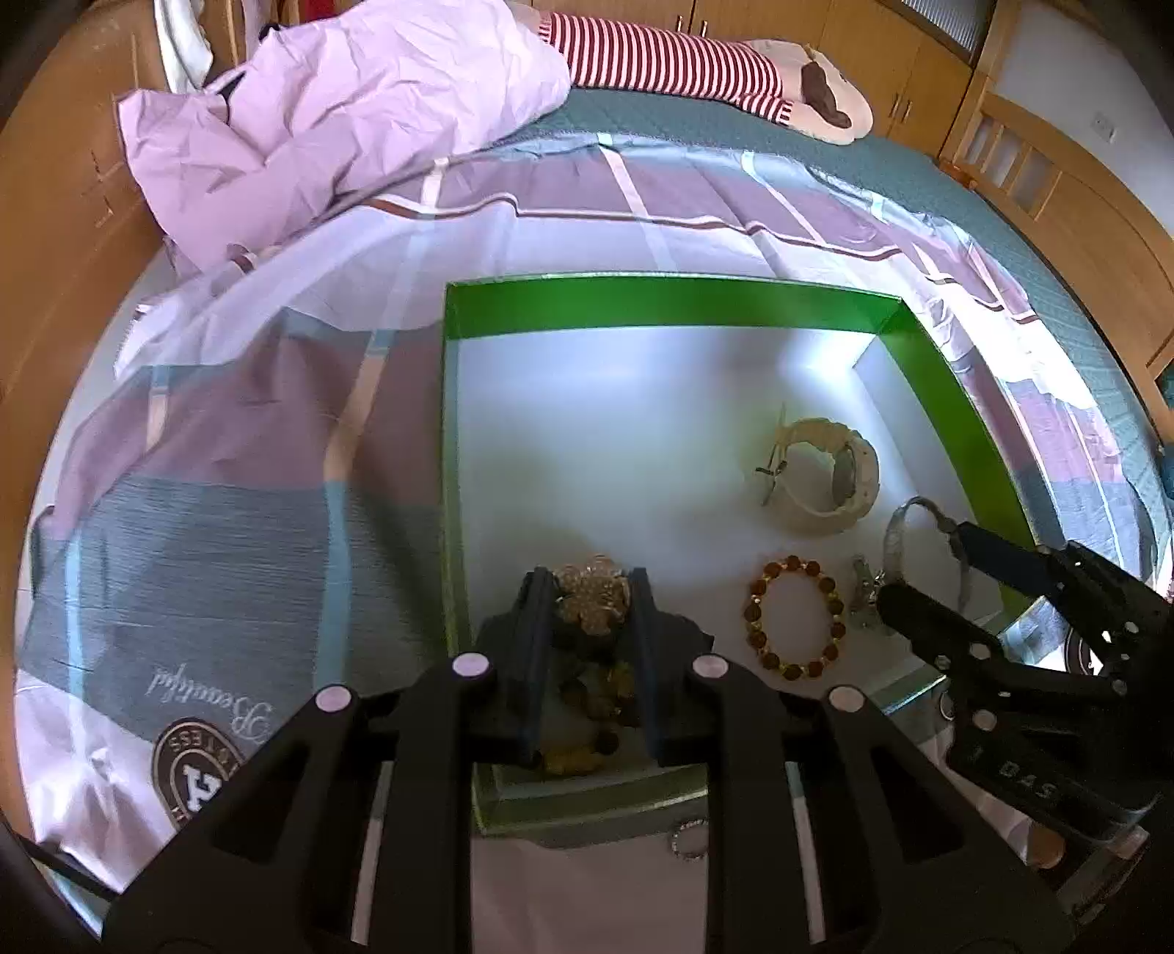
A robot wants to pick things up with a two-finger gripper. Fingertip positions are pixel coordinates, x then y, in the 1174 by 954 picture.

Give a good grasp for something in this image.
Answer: [[759, 425], [864, 540]]

